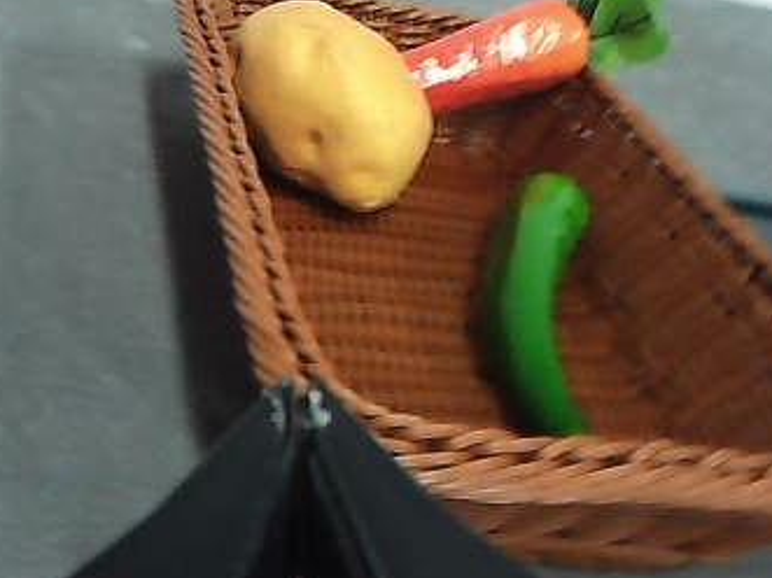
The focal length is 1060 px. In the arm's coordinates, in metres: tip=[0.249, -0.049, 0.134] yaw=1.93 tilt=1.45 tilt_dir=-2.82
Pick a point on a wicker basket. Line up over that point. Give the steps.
Wicker basket: at (306, 346)
Where the gripper would land: below the picture
Gap right in the picture ≈ 0.018 m
Gap up in the picture ≈ 0.096 m
Picture right, in the arm's axes = (cos(yaw), sin(yaw)) = (cos(1.93), sin(1.93)) = (-0.352, 0.936)
Picture up, in the arm's axes = (-sin(yaw), cos(yaw)) = (-0.936, -0.352)
Move = gap right × picture right + gap up × picture up = 0.018 × (-0.352, 0.936) + 0.096 × (-0.936, -0.352) = (-0.096, -0.017) m
Goal = tip + move = (0.249, -0.049) + (-0.096, -0.017) = (0.153, -0.066) m
Distance to move = √((-0.096)² + (-0.017)²) = 0.097 m
Lined up to begin with (within 0.02 m)? 0.097 ≥ 0.02, so no
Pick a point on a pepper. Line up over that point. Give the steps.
Pepper: at (532, 304)
Where the gripper would land: below the picture
Gap right in the picture ≈ 0.102 m
Gap up in the picture ≈ 0.184 m
Picture right, in the arm's axes = (cos(yaw), sin(yaw)) = (cos(1.93), sin(1.93)) = (-0.352, 0.936)
Picture up, in the arm's axes = (-sin(yaw), cos(yaw)) = (-0.936, -0.352)
Move = gap right × picture right + gap up × picture up = 0.102 × (-0.352, 0.936) + 0.184 × (-0.936, -0.352) = (-0.208, 0.031) m
Goal = tip + move = (0.249, -0.049) + (-0.208, 0.031) = (0.041, -0.018) m
Distance to move = √((-0.208)² + 0.031²) = 0.210 m
Lined up to begin with (within 0.02 m)? 0.210 ≥ 0.02, so no
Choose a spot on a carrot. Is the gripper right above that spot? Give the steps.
Carrot: at (497, 52)
Where the gripper would land: below the picture
Gap right in the picture ≈ 0.101 m
Gap up in the picture ≈ 0.324 m
Picture right, in the arm's axes = (cos(yaw), sin(yaw)) = (cos(1.93), sin(1.93)) = (-0.352, 0.936)
Picture up, in the arm's axes = (-sin(yaw), cos(yaw)) = (-0.936, -0.352)
Move = gap right × picture right + gap up × picture up = 0.101 × (-0.352, 0.936) + 0.324 × (-0.936, -0.352) = (-0.339, -0.020) m
Goal = tip + move = (0.249, -0.049) + (-0.339, -0.020) = (-0.090, -0.069) m
Distance to move = √((-0.339)² + (-0.020)²) = 0.340 m
Lined up (within 0.02 m)? 0.340 ≥ 0.02, so no
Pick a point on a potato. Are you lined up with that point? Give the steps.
Potato: at (330, 101)
Where the gripper would land: below the picture
Gap right in the picture ≈ 0.028 m
Gap up in the picture ≈ 0.247 m
Picture right, in the arm's axes = (cos(yaw), sin(yaw)) = (cos(1.93), sin(1.93)) = (-0.352, 0.936)
Picture up, in the arm's axes = (-sin(yaw), cos(yaw)) = (-0.936, -0.352)
Move = gap right × picture right + gap up × picture up = 0.028 × (-0.352, 0.936) + 0.247 × (-0.936, -0.352) = (-0.241, -0.061) m
Goal = tip + move = (0.249, -0.049) + (-0.241, -0.061) = (0.008, -0.110) m
Distance to move = √((-0.241)² + (-0.061)²) = 0.249 m
Lined up (within 0.02 m)? 0.249 ≥ 0.02, so no
